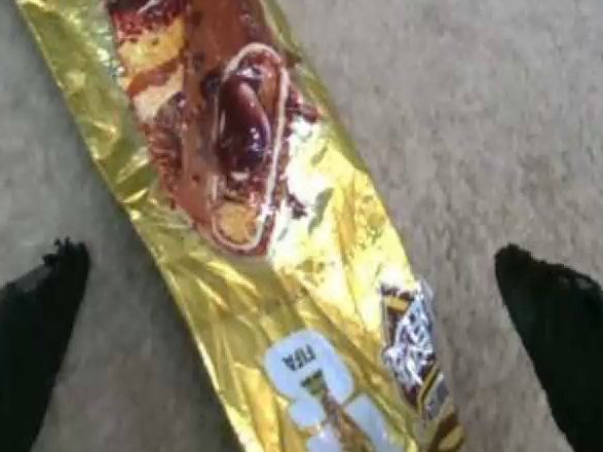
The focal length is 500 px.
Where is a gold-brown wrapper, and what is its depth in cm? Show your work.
Position in the image: (216, 139)
Edge pixels: (157, 262), (361, 161)
Size in the image = √((361 - 157)² + (262 - 161)²) = 228 px
Physical size ≈ 5.3 cm
Depth = focal length × physical size / size in the image = 500 × 5.3 / 228 = 11.6 cm
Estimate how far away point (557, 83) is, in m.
0.183
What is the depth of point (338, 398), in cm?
11.0
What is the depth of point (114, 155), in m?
0.123
